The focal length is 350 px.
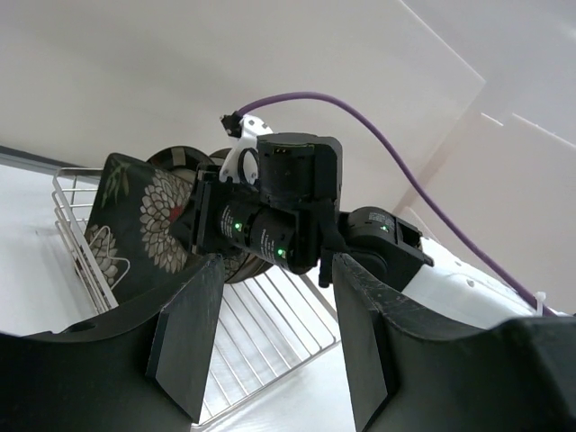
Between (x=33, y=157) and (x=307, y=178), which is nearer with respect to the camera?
(x=307, y=178)

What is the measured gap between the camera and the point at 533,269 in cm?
78.0

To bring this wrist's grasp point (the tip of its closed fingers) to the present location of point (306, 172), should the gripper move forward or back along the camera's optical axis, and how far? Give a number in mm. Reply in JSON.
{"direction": "forward", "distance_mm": 131}

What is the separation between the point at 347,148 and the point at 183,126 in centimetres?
40.5

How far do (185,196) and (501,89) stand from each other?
0.934m

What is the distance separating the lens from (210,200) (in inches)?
14.05

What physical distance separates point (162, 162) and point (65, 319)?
24.5 centimetres

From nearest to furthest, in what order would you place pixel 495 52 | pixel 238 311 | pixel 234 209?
pixel 234 209, pixel 238 311, pixel 495 52

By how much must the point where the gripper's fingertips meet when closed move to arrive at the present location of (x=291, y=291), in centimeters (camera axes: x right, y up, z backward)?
(0.7, -12.6, -56.8)

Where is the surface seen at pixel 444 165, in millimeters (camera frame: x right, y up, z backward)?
(443, 161, -1011)

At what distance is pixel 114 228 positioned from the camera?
47.8cm

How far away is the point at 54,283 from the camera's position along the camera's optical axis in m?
0.467

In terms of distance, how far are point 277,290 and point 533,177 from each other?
25.50 inches

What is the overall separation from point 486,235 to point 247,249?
0.758 m

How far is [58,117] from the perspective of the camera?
0.604m

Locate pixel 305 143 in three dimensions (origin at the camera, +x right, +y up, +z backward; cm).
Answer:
(1.2, 6.1, -27.6)

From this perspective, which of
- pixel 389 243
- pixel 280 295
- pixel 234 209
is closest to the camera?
pixel 389 243

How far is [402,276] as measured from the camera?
290 millimetres

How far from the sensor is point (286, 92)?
728 millimetres

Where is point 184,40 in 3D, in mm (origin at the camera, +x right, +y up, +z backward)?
(-182, 309, -597)

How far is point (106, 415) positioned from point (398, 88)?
2.908ft

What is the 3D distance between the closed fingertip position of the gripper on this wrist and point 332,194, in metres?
0.150

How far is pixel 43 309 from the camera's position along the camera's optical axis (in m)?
0.436

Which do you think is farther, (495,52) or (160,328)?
(495,52)

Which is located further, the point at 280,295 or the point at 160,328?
the point at 280,295

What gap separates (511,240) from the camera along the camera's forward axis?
2.720 feet

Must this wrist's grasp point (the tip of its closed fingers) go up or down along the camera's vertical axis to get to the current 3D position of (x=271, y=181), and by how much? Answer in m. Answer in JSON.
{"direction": "up", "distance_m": 0.049}
